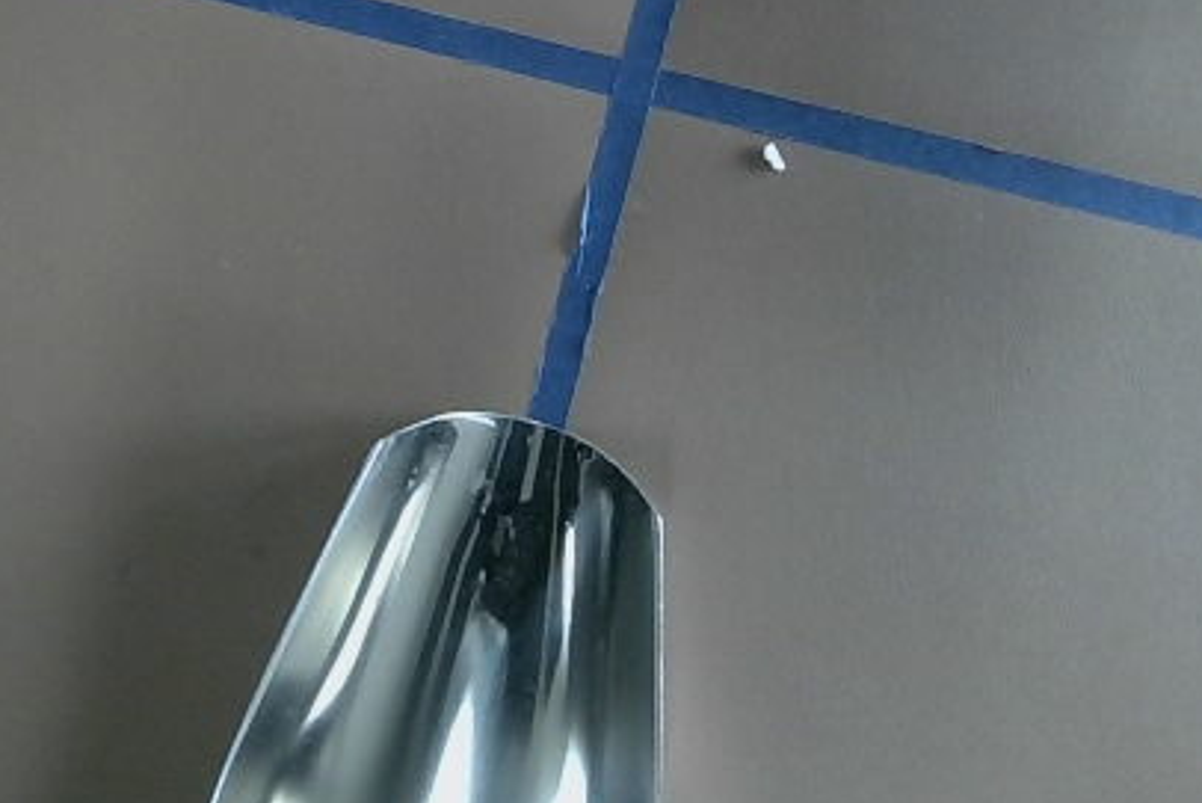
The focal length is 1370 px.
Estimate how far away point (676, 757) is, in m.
0.33
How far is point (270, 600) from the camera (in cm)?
34.1
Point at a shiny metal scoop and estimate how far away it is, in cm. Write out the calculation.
Position in the image: (436, 795)
Edges: (259, 687), (658, 687)
Apparent size = 658 - 259 = 399 px
Real size ≈ 9.2 cm
Depth = focal length * real size / apparent size = 1370 * 9.2 / 399 = 31.6 cm
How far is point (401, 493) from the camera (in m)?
0.32
